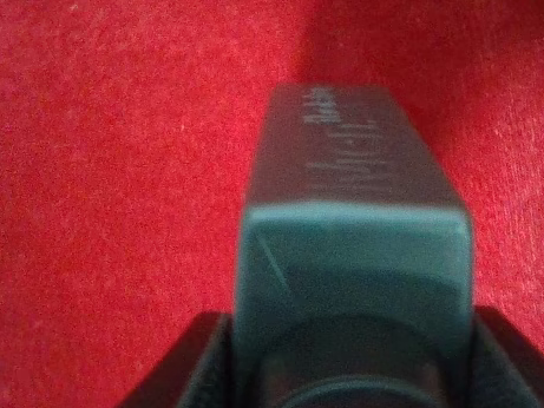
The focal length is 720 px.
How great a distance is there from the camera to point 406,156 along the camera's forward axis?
0.13m

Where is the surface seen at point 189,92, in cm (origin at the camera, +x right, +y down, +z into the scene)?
(-2.7, -3.6, 23.4)

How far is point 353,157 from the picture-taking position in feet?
0.43

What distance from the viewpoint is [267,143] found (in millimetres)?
141

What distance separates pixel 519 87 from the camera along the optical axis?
0.20 metres

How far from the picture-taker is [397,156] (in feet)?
0.44

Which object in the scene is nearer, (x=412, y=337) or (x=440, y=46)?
(x=412, y=337)

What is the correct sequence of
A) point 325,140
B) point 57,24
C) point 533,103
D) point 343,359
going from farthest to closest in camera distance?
point 57,24
point 533,103
point 325,140
point 343,359

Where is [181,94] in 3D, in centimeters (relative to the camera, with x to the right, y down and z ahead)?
(-3.0, -3.6, 23.5)

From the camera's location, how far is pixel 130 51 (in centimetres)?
23.6

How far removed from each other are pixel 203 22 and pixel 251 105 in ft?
0.10

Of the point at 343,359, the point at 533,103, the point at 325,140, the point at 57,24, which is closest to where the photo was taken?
the point at 343,359

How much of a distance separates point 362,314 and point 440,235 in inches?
0.64

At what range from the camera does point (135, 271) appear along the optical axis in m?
0.26

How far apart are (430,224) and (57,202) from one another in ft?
0.60

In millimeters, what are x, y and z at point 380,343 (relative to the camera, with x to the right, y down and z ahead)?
(15, 19, 99)

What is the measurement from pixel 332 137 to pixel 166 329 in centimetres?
13.8

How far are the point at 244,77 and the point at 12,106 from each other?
0.276 feet

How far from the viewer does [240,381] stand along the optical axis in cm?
10.9

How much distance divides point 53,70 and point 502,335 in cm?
18.9

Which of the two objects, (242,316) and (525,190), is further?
(525,190)

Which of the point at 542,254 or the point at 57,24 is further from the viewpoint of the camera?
the point at 57,24

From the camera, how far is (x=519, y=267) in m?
0.22
